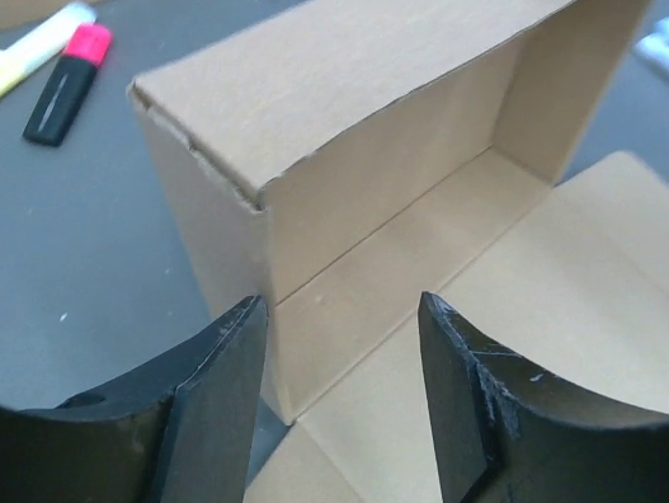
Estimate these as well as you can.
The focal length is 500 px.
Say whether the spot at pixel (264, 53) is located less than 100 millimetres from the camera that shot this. no
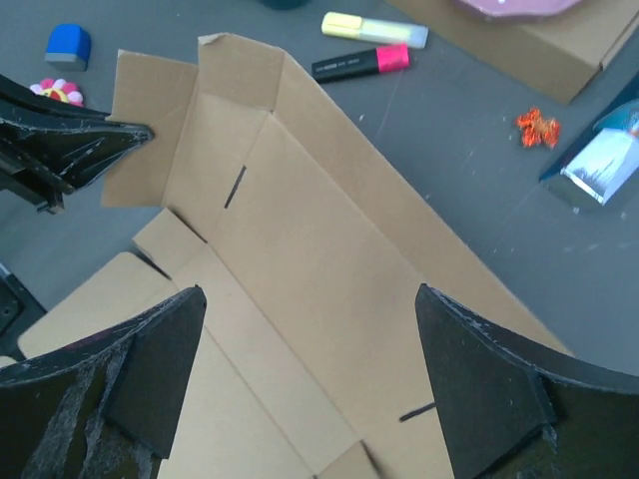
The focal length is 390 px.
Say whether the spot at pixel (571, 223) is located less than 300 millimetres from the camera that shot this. no
